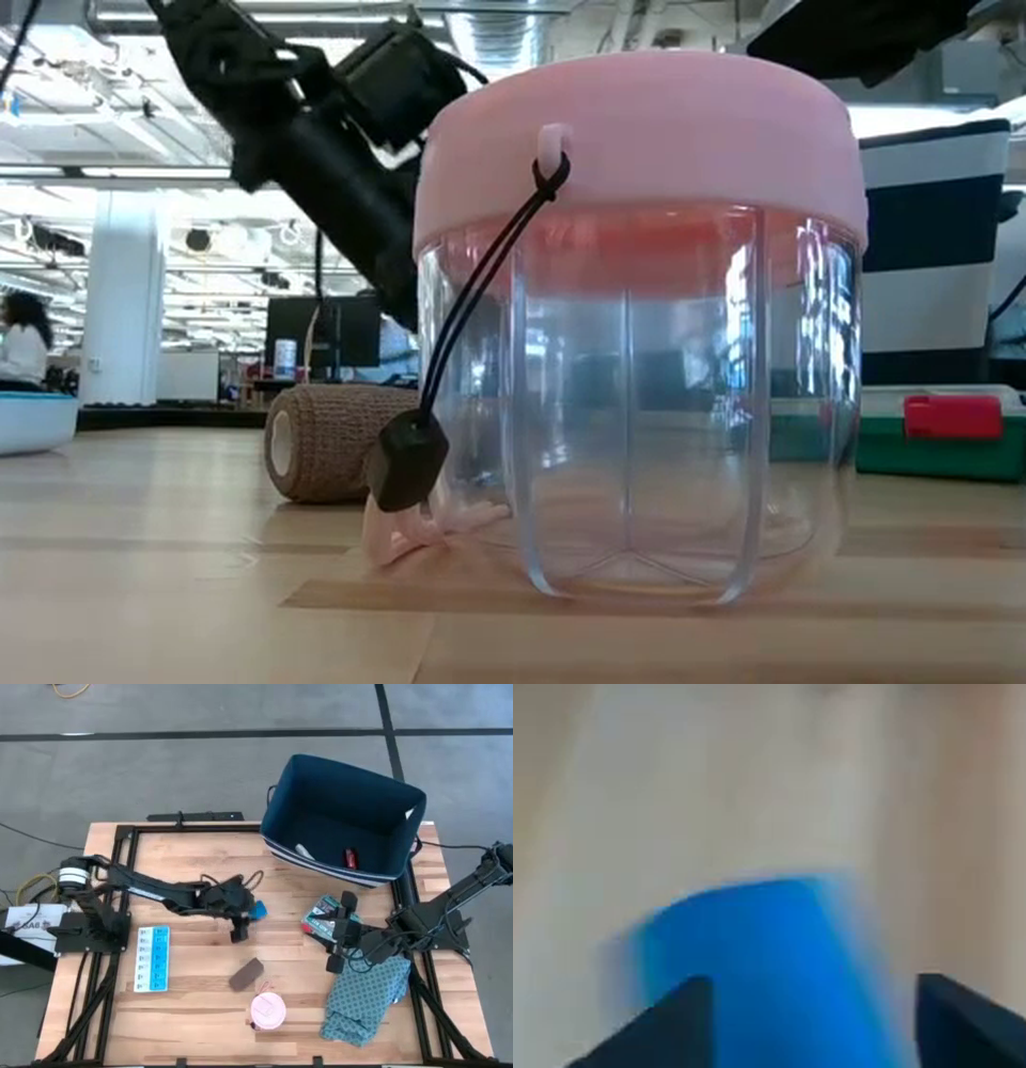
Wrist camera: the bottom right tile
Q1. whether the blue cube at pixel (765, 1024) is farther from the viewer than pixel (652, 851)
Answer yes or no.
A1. No

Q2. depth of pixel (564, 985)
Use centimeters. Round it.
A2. That's 18 centimeters.

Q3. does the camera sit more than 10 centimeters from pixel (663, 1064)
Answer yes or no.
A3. No

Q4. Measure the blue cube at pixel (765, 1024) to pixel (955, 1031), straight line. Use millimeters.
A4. It's about 47 millimeters.

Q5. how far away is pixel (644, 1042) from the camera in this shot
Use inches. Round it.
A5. 3 inches or so.

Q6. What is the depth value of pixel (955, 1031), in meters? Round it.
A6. That's 0.09 meters.

